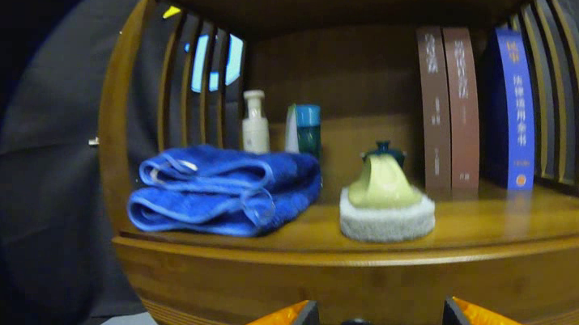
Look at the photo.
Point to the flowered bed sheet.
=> not visible
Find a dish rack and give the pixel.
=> not in this picture
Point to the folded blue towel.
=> (225, 190)
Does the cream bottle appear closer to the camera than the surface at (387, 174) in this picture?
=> no
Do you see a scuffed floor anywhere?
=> no
